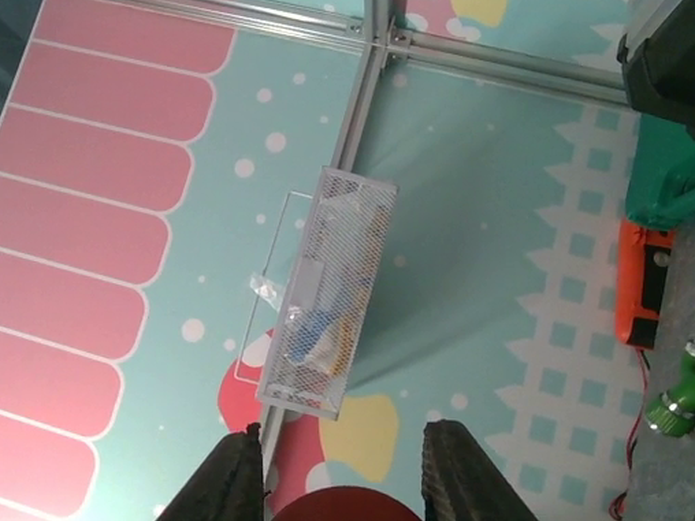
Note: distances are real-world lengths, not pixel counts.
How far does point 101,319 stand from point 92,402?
0.346ft

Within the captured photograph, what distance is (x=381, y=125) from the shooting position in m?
0.712

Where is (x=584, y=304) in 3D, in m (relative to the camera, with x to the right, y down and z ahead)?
(0.293, 0.054, 0.665)

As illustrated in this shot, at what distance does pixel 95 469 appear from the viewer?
25.09 inches

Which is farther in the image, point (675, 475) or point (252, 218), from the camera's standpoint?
point (252, 218)

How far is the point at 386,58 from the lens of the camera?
0.708 m

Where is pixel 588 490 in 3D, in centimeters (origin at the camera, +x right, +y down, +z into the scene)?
(28.5, 27.1, 62.8)

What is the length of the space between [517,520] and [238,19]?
30.60 inches

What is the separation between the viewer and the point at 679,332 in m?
0.562

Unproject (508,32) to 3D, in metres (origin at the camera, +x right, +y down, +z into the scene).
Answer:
(0.198, -0.282, 0.667)

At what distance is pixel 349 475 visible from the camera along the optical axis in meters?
0.637

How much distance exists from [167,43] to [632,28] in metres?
0.589

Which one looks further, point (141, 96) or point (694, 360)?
point (141, 96)

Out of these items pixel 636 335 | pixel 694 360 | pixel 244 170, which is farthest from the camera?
pixel 244 170

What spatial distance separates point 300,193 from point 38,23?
0.464 metres

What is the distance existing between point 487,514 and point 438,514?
2.3 centimetres

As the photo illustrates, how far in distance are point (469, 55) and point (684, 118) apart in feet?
1.214

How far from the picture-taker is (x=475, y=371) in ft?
2.149

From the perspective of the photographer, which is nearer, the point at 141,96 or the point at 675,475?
the point at 675,475

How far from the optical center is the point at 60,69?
0.735 meters

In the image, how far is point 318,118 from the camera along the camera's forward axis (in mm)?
710

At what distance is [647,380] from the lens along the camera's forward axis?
644 millimetres

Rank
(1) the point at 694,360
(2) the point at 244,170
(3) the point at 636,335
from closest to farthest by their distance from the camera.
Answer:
(1) the point at 694,360 → (3) the point at 636,335 → (2) the point at 244,170
